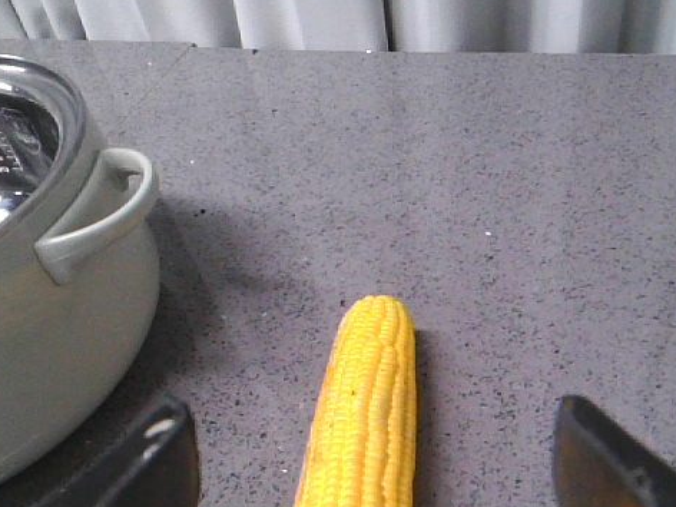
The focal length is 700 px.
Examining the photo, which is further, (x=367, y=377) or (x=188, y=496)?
(x=367, y=377)

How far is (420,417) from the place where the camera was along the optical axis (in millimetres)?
356

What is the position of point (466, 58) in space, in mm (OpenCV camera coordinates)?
(116, -177, 630)

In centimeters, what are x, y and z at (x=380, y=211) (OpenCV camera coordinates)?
(2.9, -2.9, 48.5)

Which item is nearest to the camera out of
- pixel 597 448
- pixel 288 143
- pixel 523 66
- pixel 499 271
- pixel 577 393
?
pixel 597 448

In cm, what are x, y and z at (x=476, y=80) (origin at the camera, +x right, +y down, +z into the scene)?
(11.9, -14.8, 59.8)

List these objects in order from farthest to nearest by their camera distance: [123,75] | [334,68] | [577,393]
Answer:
[123,75], [334,68], [577,393]

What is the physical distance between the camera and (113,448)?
3.87 inches

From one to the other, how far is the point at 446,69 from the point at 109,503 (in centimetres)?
58.2

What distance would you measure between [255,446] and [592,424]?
280 millimetres

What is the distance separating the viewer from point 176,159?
0.569m

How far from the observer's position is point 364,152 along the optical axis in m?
0.542

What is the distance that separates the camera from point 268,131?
1.916 feet

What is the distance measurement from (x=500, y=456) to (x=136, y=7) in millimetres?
584

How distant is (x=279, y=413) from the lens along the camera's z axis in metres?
0.371

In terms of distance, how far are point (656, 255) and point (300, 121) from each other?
11.98 inches

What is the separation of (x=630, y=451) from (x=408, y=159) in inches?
17.53

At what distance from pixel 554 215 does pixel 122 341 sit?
0.277 m

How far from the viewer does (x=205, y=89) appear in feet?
2.135

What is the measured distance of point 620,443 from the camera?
0.094m

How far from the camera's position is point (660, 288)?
0.396m

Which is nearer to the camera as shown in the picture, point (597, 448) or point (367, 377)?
point (597, 448)

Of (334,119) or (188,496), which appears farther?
(334,119)
